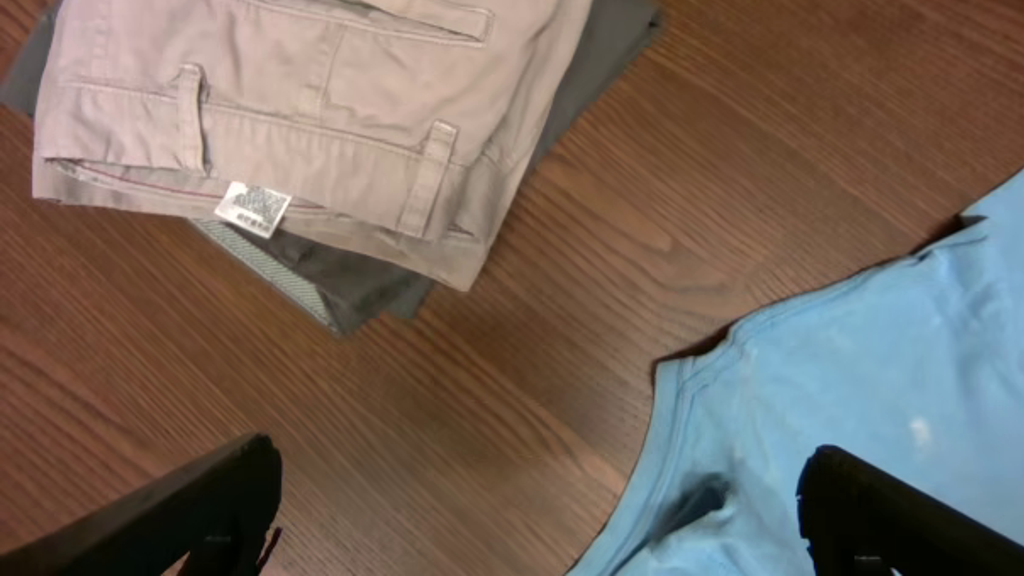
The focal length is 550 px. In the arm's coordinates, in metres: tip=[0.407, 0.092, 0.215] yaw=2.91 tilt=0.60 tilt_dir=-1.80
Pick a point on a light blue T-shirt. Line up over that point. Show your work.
Light blue T-shirt: pixel (912, 366)
Where the gripper would land: (541, 386)
Offset right in the image ≈ 0.210 m
Offset up in the image ≈ 0.014 m
Image right, in the arm's axes = (cos(yaw), sin(yaw)) = (cos(2.91), sin(2.91)) = (-0.973, 0.230)
Image up, in the arm's axes = (-sin(yaw), cos(yaw)) = (-0.230, -0.973)
Move = offset right · image right + offset up · image up = 0.210 · (-0.973, 0.230) + 0.014 · (-0.230, -0.973) = (-0.208, 0.035) m
New position = tip + move = (0.407, 0.092) + (-0.208, 0.035) = (0.199, 0.127) m
Length of the move = √((-0.208)² + 0.035²) = 0.211 m
Lined up before moving (within 0.02 m)? 0.211 ≥ 0.02, so no
